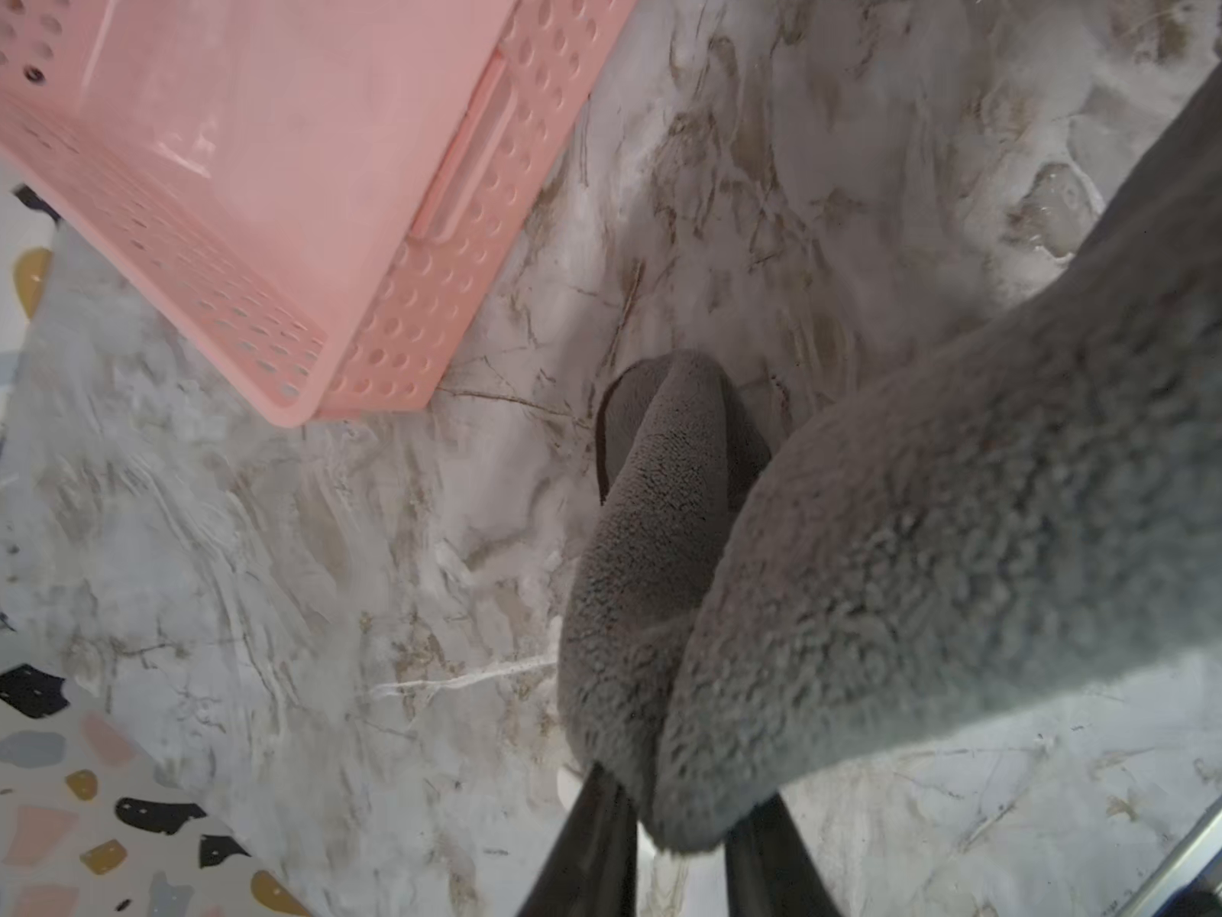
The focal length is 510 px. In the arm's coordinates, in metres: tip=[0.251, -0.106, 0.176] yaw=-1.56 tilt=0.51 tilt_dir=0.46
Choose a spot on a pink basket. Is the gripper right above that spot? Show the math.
Pink basket: at (295, 157)
Spot straight below the gripper: (683, 764)
Offset right in the picture ≈ -0.260 m
Offset up in the picture ≈ 0.219 m
Picture right, in the arm's axes = (cos(yaw), sin(yaw)) = (cos(-1.56), sin(-1.56)) = (0.011, -1.000)
Picture up, in the arm's axes = (-sin(yaw), cos(yaw)) = (1.000, 0.011)
Move = offset right · picture right + offset up · picture up = -0.260 · (0.011, -1.000) + 0.219 · (1.000, 0.011) = (0.216, 0.262) m
Goal = tip + move = (0.251, -0.106) + (0.216, 0.262) = (0.467, 0.156) m
Length of the move = √(0.216² + 0.262²) = 0.340 m
Lined up (within 0.02 m)? 0.340 ≥ 0.02, so no
